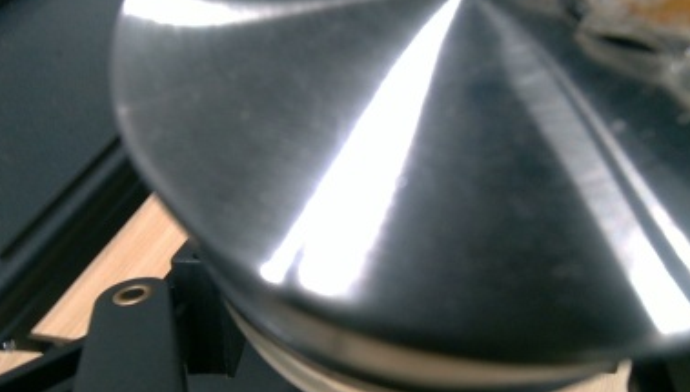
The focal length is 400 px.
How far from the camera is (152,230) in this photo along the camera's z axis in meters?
0.493

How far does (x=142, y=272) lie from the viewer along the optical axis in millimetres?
470

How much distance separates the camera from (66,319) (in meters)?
0.452

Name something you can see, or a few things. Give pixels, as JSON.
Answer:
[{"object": "lid", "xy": [432, 154]}]

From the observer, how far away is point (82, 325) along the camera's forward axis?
448mm
